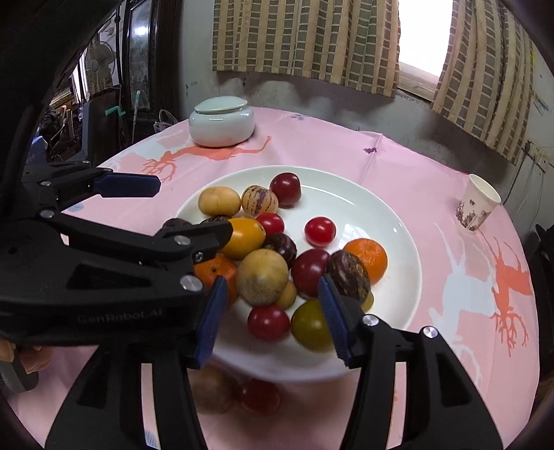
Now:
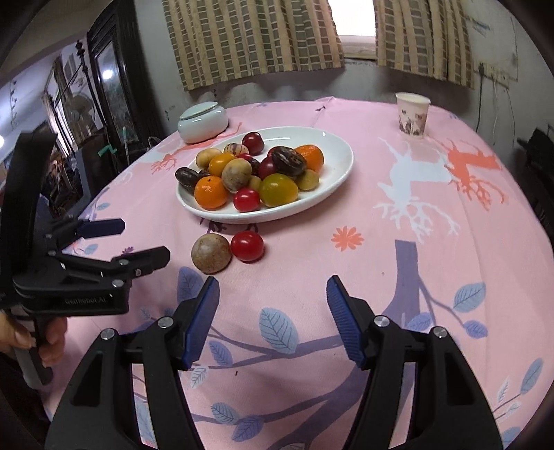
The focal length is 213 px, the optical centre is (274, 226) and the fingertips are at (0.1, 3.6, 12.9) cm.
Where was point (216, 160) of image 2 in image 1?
[234, 229]
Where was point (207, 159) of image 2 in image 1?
[217, 208]
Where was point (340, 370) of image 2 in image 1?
out of view
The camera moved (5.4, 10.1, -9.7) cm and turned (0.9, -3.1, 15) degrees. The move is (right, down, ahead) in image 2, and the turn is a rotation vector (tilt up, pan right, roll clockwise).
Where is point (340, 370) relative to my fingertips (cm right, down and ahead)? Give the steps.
In image 1: out of view, so can't triangulate
Estimated depth ≈ 12.3 cm
Right of the camera ≈ 4.8 cm
Down from the camera ≈ 10.4 cm
Offset = (right, down, depth) - fingertips = (4.8, 10.4, 12.3) - (0.1, 3.6, 12.9) = (4.7, 6.8, -0.6) cm
Would the fingertips close on that exact spot? no
